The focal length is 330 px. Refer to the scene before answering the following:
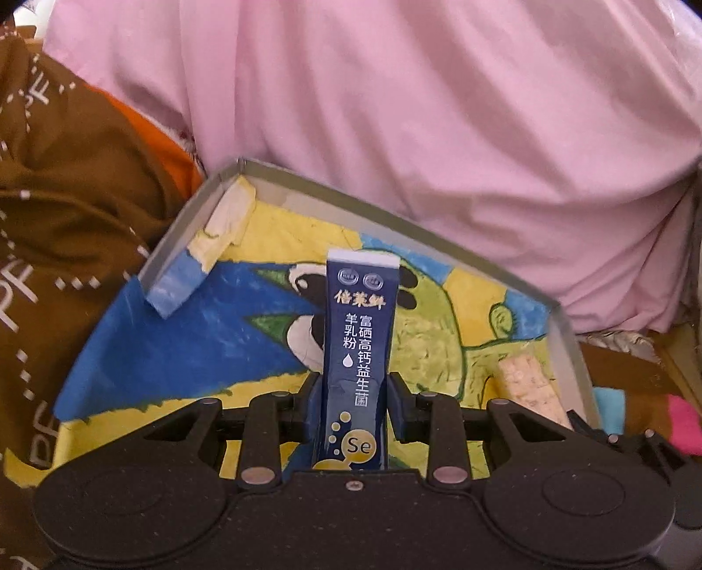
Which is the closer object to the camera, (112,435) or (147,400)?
(112,435)

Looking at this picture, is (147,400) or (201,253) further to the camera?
(201,253)

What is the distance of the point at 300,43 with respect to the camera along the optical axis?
18.0 centimetres

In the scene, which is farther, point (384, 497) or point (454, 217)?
point (454, 217)

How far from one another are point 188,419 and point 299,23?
0.828 feet

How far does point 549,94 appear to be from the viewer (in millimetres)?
209

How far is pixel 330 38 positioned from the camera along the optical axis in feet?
0.59

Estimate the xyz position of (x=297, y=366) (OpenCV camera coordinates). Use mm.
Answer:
(-32, 36, 182)

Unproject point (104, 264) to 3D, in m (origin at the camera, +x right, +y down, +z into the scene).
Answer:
(-0.120, -0.018, 0.124)

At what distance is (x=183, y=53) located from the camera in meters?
0.16

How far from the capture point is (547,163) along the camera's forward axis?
232 millimetres

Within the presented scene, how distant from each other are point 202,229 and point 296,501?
0.594 feet

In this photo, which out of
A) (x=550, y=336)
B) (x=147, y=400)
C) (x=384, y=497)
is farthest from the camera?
(x=550, y=336)

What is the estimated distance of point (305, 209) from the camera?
253mm

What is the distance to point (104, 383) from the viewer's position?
0.349ft

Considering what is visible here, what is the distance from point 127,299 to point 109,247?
0.097ft

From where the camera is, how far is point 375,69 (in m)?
0.20

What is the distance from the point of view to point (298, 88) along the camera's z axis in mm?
202

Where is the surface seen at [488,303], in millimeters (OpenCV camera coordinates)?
(124, 1, 287)

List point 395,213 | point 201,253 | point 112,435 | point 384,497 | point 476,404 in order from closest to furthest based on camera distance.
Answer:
point 384,497, point 112,435, point 201,253, point 476,404, point 395,213

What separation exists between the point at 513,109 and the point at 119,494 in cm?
31.2

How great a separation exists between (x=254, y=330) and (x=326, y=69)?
0.618 feet

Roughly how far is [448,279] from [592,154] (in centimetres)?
19.7
